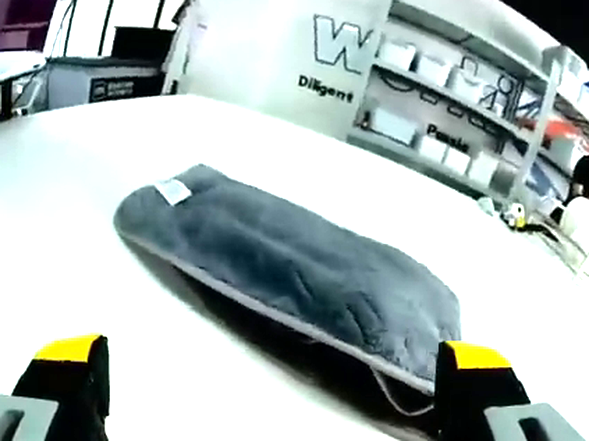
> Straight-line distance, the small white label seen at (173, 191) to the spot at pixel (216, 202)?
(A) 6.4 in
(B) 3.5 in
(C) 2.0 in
(C) 2.0 in
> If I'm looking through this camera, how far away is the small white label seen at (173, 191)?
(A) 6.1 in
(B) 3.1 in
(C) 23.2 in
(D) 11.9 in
(D) 11.9 in
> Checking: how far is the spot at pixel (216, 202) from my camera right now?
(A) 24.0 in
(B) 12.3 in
(B) 12.3 in
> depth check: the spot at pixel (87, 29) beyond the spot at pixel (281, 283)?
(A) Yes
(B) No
(A) Yes
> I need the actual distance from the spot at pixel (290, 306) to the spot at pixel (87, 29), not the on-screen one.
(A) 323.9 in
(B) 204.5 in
(B) 204.5 in
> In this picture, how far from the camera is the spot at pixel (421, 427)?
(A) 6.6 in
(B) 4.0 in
(A) 6.6 in
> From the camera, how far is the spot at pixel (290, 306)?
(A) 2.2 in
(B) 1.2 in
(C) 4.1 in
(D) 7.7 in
(D) 7.7 in
